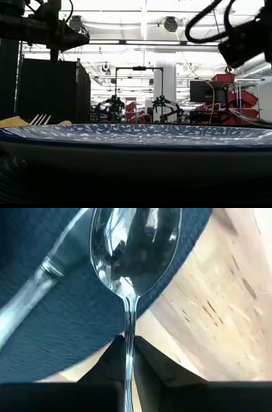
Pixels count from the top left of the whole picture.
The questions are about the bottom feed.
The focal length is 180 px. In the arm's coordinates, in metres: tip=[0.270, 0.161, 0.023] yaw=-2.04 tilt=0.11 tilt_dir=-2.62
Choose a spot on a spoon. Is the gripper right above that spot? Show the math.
Spoon: pixel (127, 259)
Where the gripper would land: (123, 325)
Error right in the picture ≈ 0.000 m
Error up in the picture ≈ 0.046 m
Picture right, in the arm's axes = (cos(yaw), sin(yaw)) = (cos(-2.04), sin(-2.04)) = (-0.452, -0.892)
Picture up, in the arm's axes = (-sin(yaw), cos(yaw)) = (0.892, -0.452)
Move = error right × picture right + error up × picture up = 0.000 × (-0.452, -0.892) + 0.046 × (0.892, -0.452) = (0.041, -0.021) m
Goal = tip + move = (0.270, 0.161) + (0.041, -0.021) = (0.311, 0.140) m
Distance to move = √(0.041² + (-0.021)²) = 0.046 m
Lined up (within 0.02 m)? 0.046 ≥ 0.02, so no
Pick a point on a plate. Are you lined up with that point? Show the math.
Plate: pixel (70, 329)
Where the gripper would land: (123, 325)
Error right in the picture ≈ -0.036 m
Error up in the picture ≈ -0.002 m
Picture right, in the arm's axes = (cos(yaw), sin(yaw)) = (cos(-2.04), sin(-2.04)) = (-0.452, -0.892)
Picture up, in the arm's axes = (-sin(yaw), cos(yaw)) = (0.892, -0.452)
Move = error right × picture right + error up × picture up = -0.036 × (-0.452, -0.892) + (-0.002) × (0.892, -0.452) = (0.014, 0.033) m
Goal = tip + move = (0.270, 0.161) + (0.014, 0.033) = (0.284, 0.194) m
Distance to move = √(0.014² + 0.033²) = 0.036 m
Lined up (within 0.02 m)? 0.036 ≥ 0.02, so no
